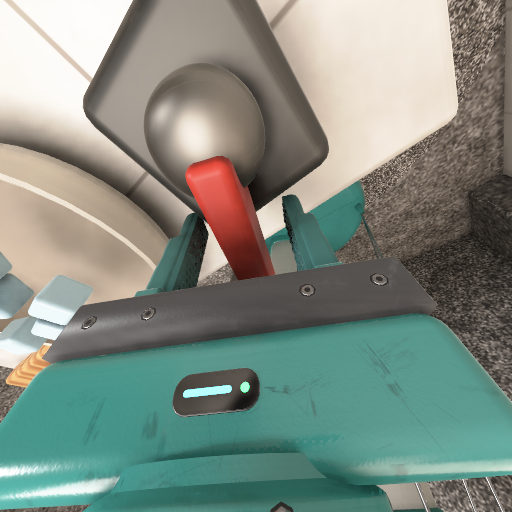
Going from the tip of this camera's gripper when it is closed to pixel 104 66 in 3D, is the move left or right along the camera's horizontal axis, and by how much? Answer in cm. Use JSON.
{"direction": "left", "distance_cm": 5.4}

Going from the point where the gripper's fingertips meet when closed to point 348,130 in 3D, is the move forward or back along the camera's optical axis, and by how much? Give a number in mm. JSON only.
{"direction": "forward", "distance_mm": 32}

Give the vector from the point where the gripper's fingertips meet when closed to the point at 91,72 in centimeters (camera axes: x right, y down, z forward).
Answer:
(-11.6, -11.0, 0.5)

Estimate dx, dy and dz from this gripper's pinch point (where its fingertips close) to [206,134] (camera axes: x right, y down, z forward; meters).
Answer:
(-0.009, -0.016, -0.074)

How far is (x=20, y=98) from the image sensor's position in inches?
6.47

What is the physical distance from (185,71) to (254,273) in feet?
0.296

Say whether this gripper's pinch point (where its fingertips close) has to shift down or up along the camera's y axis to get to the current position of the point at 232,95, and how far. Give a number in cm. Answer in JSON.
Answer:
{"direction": "up", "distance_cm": 2.8}

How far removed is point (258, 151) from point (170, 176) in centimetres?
4.1

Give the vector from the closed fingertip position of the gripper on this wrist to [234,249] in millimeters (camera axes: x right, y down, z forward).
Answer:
(-2, 26, -45)

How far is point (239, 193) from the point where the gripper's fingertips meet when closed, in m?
0.062

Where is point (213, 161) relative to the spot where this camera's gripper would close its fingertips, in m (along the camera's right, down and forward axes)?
(-0.007, -0.007, -0.072)

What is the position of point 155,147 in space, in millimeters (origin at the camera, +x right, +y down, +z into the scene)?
(-41, -44, 83)

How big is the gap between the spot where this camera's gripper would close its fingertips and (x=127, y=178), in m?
0.146

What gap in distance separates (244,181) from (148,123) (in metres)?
0.043

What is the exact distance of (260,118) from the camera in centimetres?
8.1

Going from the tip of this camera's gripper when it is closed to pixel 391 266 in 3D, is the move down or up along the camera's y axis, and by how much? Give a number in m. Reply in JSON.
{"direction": "down", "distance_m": 0.033}

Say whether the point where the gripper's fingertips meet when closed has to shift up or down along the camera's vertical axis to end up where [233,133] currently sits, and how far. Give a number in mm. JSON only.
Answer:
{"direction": "up", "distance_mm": 17}

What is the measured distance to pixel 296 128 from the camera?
98 millimetres

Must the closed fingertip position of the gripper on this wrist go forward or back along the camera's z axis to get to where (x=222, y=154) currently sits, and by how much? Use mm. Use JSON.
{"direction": "back", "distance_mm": 69}

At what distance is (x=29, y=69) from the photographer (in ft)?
0.501
